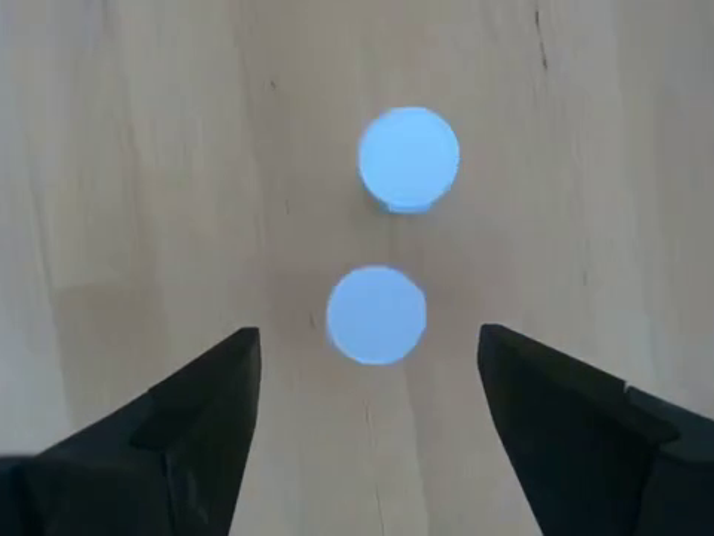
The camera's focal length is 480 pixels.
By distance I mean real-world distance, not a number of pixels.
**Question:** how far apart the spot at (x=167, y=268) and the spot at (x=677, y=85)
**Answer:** 20.9 cm

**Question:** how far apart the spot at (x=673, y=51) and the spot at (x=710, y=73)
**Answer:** 1.6 cm

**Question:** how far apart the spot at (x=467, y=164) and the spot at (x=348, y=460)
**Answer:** 12.7 cm

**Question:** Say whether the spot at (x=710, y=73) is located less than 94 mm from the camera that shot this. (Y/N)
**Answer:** N

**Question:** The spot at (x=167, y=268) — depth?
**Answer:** 19.3 cm

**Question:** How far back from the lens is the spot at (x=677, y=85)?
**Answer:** 18.2 cm

